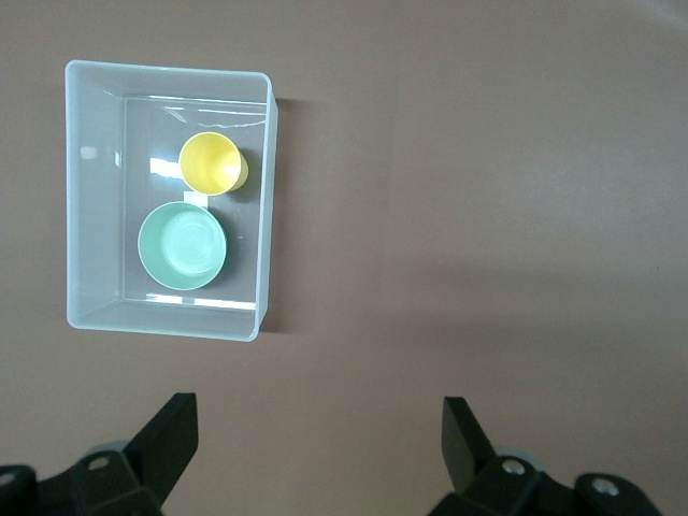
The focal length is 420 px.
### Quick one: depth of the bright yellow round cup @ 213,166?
about 58.3cm

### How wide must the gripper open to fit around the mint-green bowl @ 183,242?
about 11.8cm

